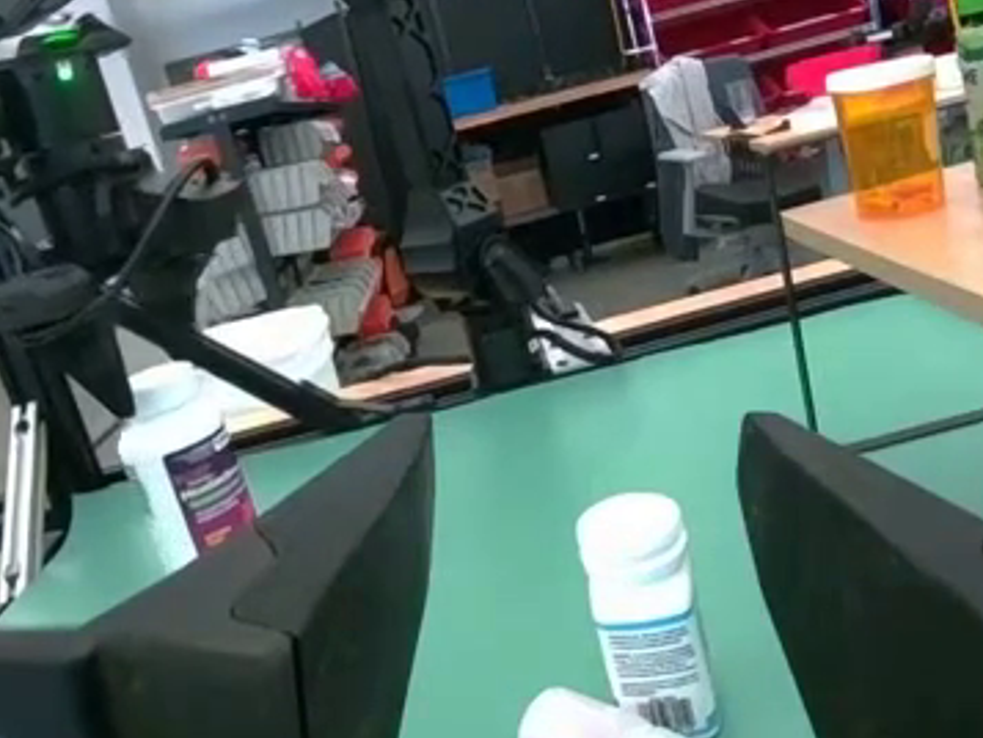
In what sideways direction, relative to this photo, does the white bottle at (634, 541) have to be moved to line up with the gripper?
left
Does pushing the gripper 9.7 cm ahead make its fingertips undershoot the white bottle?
yes
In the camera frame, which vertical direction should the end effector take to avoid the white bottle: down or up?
up
